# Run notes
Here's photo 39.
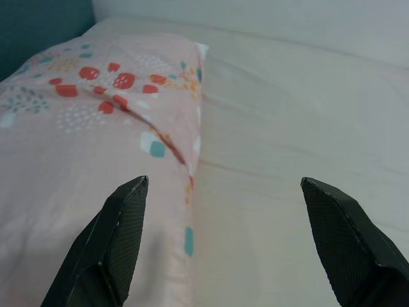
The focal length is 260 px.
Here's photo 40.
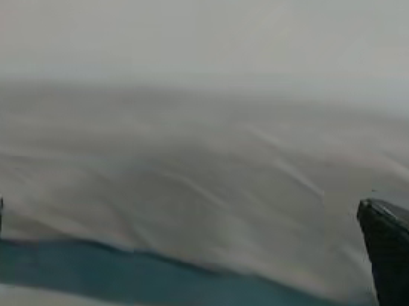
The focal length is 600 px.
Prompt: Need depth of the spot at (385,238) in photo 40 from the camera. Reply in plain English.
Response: Maybe 106 mm.

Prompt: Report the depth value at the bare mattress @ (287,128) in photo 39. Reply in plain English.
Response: The camera is 529 mm from the bare mattress @ (287,128) in photo 39.

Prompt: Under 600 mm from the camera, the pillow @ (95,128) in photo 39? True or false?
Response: True.

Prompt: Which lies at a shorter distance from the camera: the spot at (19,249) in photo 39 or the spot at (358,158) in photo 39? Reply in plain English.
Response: The spot at (19,249) in photo 39 is closest.

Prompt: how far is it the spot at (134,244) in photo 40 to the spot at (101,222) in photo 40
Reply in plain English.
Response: Just about 45 mm.

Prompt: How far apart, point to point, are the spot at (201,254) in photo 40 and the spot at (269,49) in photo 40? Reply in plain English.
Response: Around 204 mm, point to point.

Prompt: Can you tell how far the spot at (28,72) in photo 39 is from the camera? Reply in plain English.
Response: About 393 mm.

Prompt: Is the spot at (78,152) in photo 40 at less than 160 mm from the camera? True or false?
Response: False.

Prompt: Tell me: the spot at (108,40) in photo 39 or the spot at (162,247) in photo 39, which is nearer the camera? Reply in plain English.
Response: The spot at (162,247) in photo 39 is nearer.

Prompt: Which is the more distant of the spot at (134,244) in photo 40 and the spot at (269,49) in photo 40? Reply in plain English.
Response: The spot at (134,244) in photo 40 is the farther one.

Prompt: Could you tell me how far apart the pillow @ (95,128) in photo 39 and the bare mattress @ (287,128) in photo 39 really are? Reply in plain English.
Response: I'd say 380 mm.

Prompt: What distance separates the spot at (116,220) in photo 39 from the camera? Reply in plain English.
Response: Around 75 mm.

